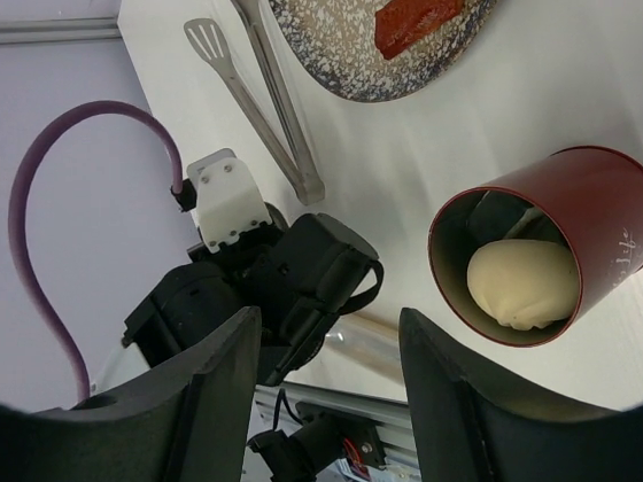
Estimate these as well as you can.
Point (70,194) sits 0.79 metres from the camera.
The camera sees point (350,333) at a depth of 0.50 metres.
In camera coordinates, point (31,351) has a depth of 0.72 metres.
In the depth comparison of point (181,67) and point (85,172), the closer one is point (181,67).
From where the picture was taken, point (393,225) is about 0.41 metres away.
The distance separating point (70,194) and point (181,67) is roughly 0.31 metres.
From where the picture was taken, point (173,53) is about 0.68 metres away.
